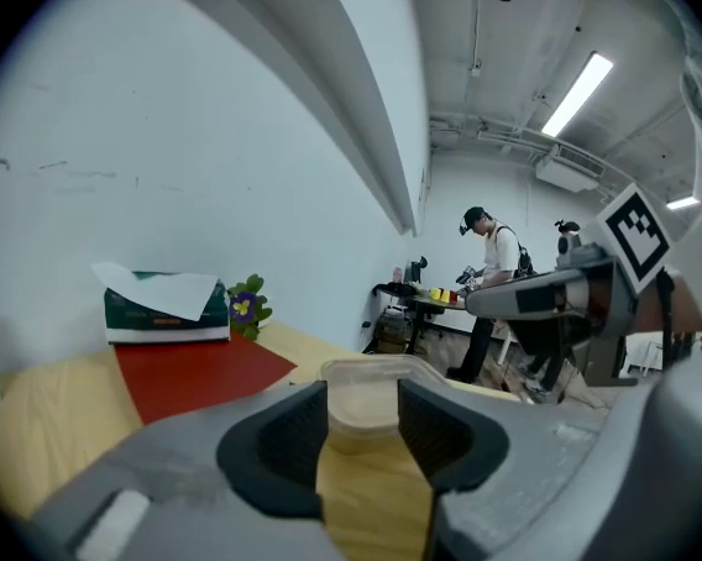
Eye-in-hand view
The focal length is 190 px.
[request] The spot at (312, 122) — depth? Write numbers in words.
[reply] forty-six centimetres
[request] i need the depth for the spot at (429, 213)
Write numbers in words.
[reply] two hundred eighty-six centimetres
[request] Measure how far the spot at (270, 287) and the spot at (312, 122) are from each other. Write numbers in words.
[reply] forty-nine centimetres
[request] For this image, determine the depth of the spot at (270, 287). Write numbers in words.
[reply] forty-eight centimetres
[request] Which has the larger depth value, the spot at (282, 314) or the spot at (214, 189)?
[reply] the spot at (282, 314)
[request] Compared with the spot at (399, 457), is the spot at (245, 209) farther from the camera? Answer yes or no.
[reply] yes
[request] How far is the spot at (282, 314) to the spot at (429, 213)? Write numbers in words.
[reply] three hundred three centimetres
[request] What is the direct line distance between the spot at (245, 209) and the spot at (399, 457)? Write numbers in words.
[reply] forty-nine centimetres
